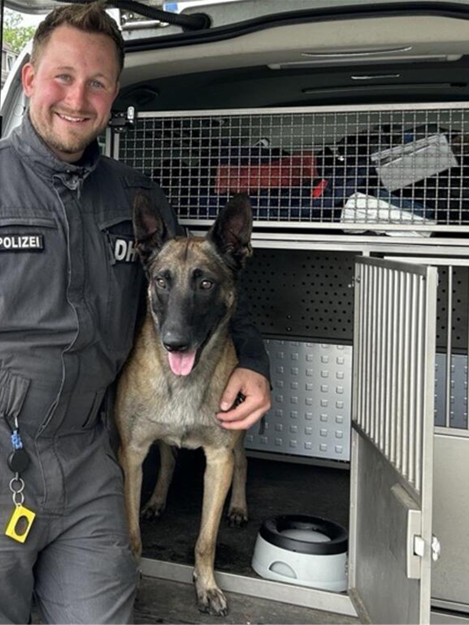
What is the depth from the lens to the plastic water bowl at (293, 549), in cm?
239.1
